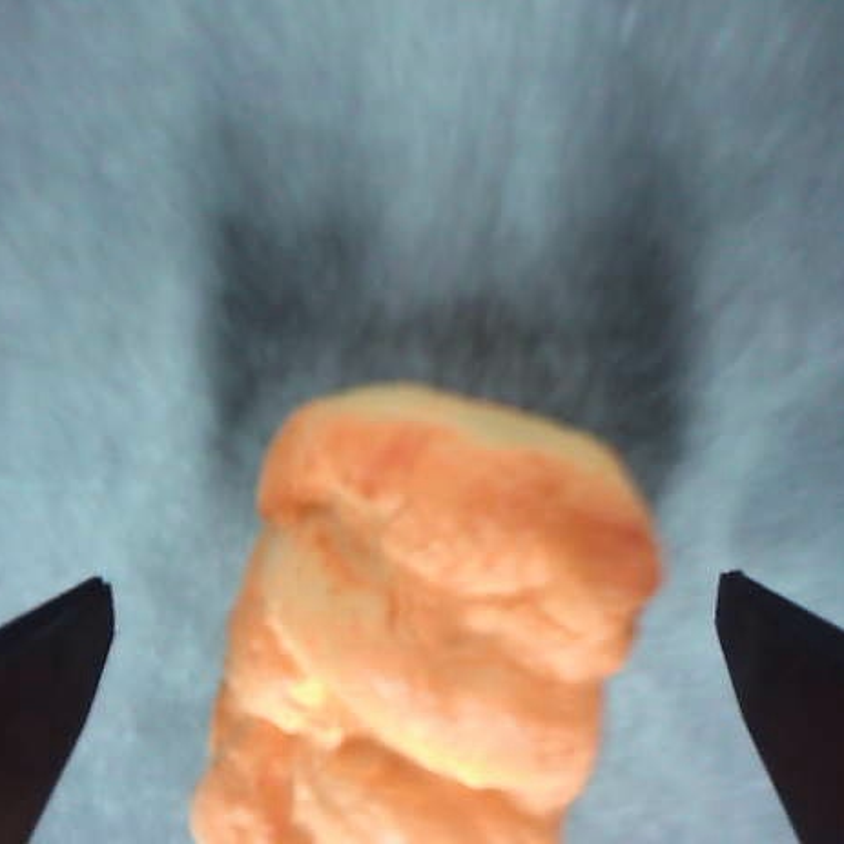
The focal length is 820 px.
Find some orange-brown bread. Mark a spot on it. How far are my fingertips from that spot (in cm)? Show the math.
Where the fingertips would meet: at (420, 601), depth ≈ 12.3 cm
Orange-brown bread: at (454, 575), depth ≈ 10.6 cm
Ahead = object depth - fingertip depth = 10.6 - 12.3 = -1.7 cm
Right of the fingertips ≈ 0.4 cm
Down from the fingertips ≈ -0.8 cm
Total distance = √(ahead² + right² + down²) = √((-1.7)² + 0.4² + (-0.8)²) = 1.9 cm
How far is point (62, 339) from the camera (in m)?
0.15
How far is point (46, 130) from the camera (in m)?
0.14
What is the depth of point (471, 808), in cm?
11.0
